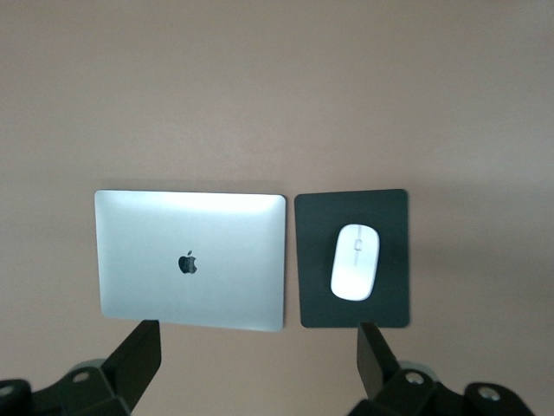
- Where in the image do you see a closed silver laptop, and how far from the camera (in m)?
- column 191, row 261, 0.522 metres
